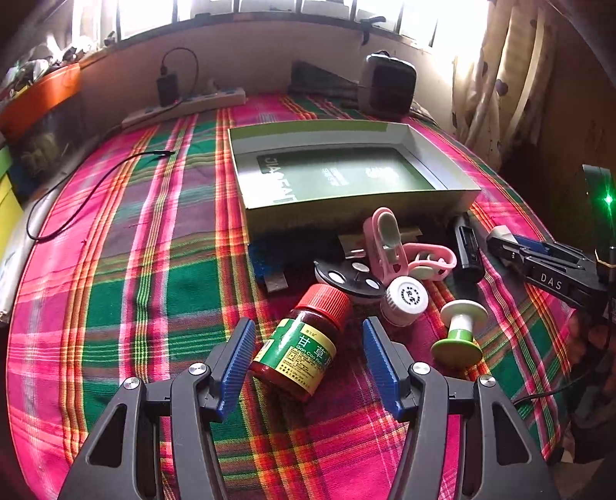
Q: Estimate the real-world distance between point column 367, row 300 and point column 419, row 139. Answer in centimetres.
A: 25.9cm
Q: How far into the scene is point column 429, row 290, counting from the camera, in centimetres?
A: 15.7cm
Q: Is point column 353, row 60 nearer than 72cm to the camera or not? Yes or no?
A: yes
